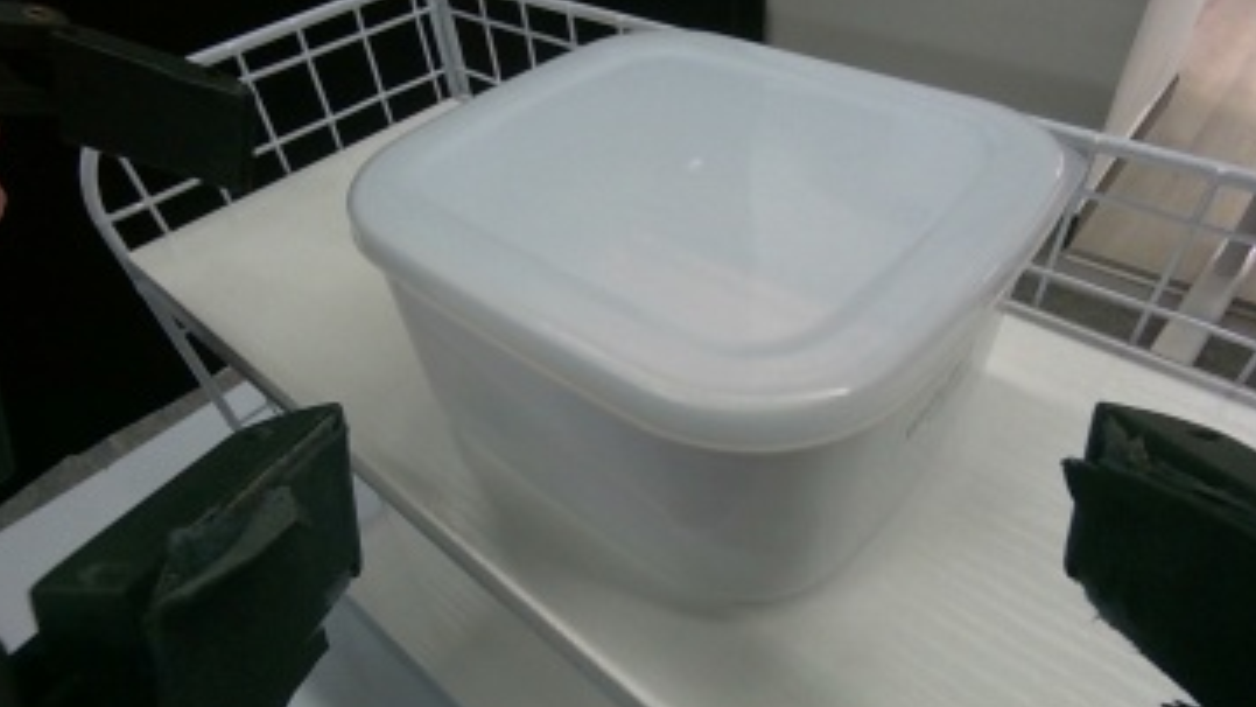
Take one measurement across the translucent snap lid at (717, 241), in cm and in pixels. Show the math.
Actual size ≈ 12.6 cm
Opposite edges: (374, 156), (982, 308)
Apparent size = √((982 − 374)² + (308 − 156)²) = 627 px
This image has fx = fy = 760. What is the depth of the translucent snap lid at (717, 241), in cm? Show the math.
Distance = focal length × actual size ÷ apparent size = 760 × 12.6 ÷ 627 = 15.3 cm
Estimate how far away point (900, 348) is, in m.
0.115
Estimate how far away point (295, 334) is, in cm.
22.7
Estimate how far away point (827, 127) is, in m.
0.165
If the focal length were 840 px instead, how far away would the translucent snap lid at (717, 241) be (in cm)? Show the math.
Distance = focal length × actual size ÷ apparent size = 840 × 12.6 ÷ 627 = 16.9 cm
